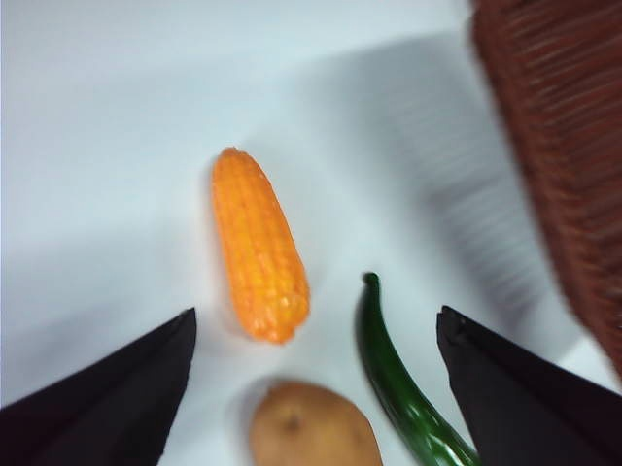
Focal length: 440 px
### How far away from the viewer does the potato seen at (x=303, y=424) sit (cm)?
21.7

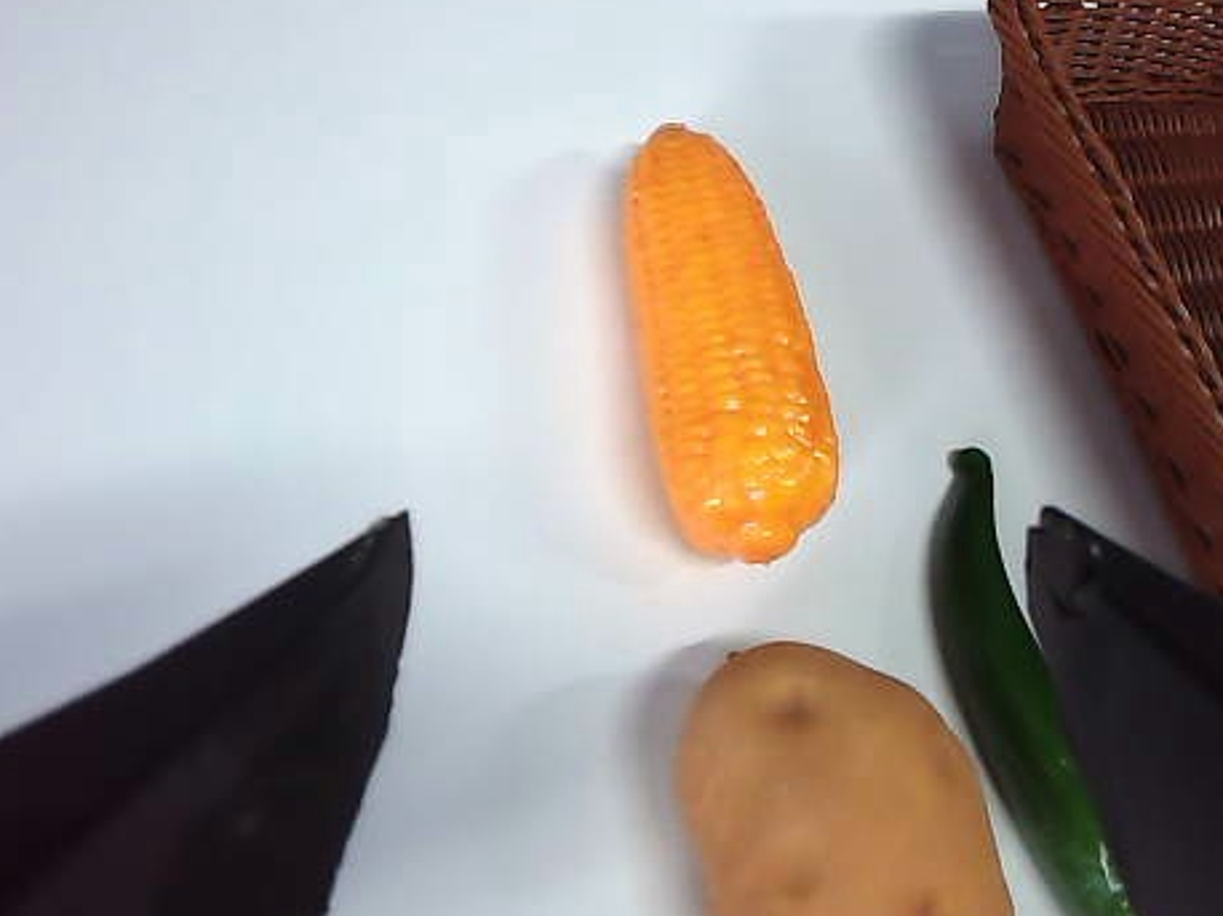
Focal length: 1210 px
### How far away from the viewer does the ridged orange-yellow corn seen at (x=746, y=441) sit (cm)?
30.3

